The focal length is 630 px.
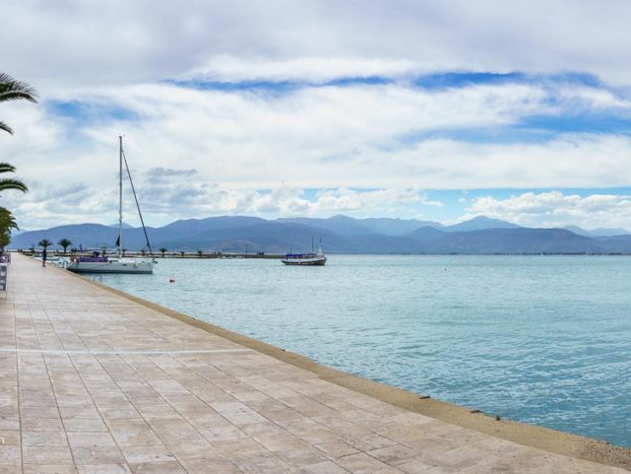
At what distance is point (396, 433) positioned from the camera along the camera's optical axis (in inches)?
255

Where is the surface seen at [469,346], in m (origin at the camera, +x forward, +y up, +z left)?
(21.80, -3.82, -5.38)

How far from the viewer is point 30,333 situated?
524 inches

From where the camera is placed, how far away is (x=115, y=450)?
586cm

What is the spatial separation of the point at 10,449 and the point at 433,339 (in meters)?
19.3

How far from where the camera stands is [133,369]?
9.73 meters

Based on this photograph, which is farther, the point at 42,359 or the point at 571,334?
the point at 571,334

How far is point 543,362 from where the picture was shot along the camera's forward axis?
1845 centimetres

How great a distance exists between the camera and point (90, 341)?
12.5m

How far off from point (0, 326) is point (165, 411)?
28.3 feet

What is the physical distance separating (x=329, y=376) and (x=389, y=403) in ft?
5.75

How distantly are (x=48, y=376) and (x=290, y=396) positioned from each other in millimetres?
3441

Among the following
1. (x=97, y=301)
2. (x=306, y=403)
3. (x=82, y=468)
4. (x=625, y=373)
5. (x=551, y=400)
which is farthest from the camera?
(x=97, y=301)

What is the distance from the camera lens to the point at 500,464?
5.47 metres

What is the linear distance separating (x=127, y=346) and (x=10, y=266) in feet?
145

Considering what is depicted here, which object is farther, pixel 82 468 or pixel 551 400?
pixel 551 400

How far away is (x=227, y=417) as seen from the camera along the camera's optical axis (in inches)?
277

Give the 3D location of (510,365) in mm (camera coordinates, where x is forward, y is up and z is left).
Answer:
(17922, -3697, -5633)

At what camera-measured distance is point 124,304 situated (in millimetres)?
21005

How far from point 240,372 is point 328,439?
359cm

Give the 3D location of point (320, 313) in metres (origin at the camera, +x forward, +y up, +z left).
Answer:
(34.15, -4.13, -0.30)

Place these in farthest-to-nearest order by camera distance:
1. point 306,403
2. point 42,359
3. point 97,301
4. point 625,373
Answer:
point 97,301, point 625,373, point 42,359, point 306,403

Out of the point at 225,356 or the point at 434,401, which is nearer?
the point at 434,401
